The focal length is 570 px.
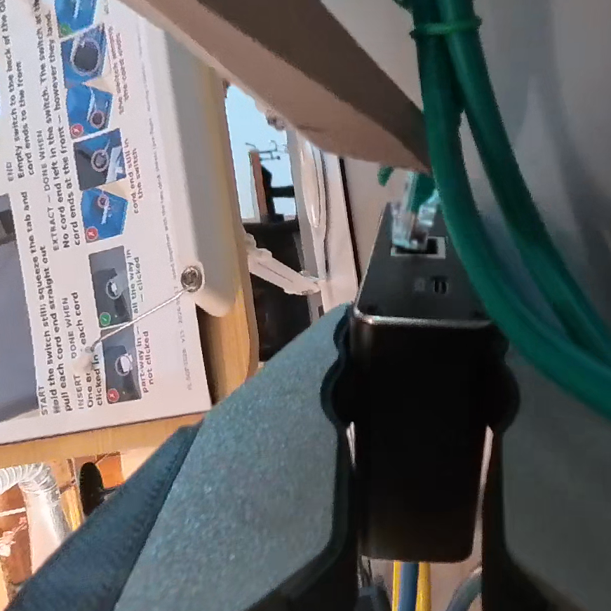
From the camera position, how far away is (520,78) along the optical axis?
13.3 cm

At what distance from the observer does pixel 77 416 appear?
33.8 centimetres

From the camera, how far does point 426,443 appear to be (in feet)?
0.35

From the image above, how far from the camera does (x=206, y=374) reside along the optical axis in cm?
30.1

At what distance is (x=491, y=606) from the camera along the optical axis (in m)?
0.07

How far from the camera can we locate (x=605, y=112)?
102 mm

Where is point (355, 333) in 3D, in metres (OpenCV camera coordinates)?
(0.011, 0.006, 0.107)

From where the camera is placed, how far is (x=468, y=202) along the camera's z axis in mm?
102

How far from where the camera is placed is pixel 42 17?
370 mm

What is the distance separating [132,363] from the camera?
323 mm
